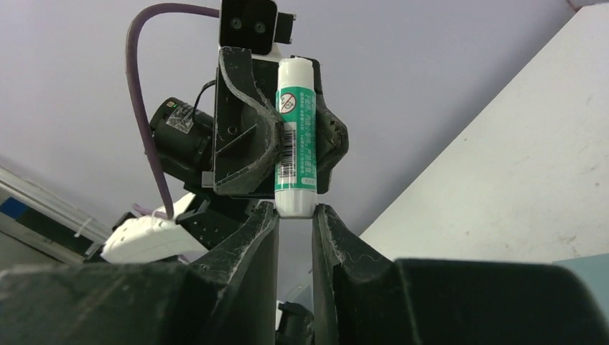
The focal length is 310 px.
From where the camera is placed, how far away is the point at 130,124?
678mm

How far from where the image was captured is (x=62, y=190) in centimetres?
72.7

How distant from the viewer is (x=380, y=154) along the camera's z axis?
0.726 meters

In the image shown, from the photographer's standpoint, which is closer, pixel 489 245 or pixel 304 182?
pixel 304 182

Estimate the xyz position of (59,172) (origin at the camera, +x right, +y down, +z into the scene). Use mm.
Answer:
(-560, 0, 710)

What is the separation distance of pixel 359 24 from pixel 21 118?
2.444ft

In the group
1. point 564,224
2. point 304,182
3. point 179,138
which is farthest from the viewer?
point 564,224

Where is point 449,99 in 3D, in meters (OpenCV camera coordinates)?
(0.327, -0.160, 0.687)

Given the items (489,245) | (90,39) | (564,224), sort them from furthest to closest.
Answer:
(90,39)
(489,245)
(564,224)

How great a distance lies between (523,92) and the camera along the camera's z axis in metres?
0.591

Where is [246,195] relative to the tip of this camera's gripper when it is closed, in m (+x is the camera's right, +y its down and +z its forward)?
(-0.031, -0.004, 0.043)

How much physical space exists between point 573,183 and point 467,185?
0.168 meters

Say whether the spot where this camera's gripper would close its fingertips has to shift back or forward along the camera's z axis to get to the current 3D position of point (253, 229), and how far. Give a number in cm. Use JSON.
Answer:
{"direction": "back", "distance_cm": 4.4}

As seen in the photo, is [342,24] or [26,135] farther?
[26,135]

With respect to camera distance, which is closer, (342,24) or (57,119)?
(342,24)

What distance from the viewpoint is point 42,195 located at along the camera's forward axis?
0.709 meters

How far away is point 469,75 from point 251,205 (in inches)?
23.25

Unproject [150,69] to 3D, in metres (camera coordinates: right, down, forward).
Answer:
(-0.312, -0.211, 0.636)

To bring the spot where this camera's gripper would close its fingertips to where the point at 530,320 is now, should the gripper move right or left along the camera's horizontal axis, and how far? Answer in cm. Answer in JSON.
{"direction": "right", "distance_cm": 2.5}

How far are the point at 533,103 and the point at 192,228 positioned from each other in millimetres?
607

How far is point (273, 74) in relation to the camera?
0.229m

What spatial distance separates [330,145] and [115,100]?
677 mm

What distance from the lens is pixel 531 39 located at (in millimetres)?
648

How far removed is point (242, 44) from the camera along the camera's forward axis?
24.3 cm

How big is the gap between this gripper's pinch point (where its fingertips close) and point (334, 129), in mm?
42

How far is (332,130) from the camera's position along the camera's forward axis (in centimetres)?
13.9

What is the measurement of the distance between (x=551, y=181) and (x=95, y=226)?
3.005ft
